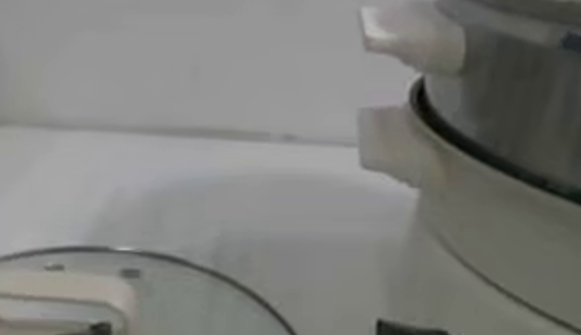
Input: How far does the white handle at <55, 311> lie from the point of view of this shot? Roughly is fine. Tell me briefly.
Output: I'd estimate 34 cm.
Input: Distance of the surface at <418, 138> from the lens? Roughly is fine. Tell me briefly.
Output: 35 cm from the camera.
Input: Is the surface at <325, 265> less than 100 cm from the camera?
Output: Yes
Input: Give the depth of the surface at <493, 5> relative to the camera. Roughly is fine. Tell me briefly.
Output: About 29 cm.
Input: When you look at this picture and think about how far things are from the camera, which would you say is nearer, the surface at <293, 311> or the surface at <460, 154>? Tell me briefly.
Output: It's the surface at <460, 154>.
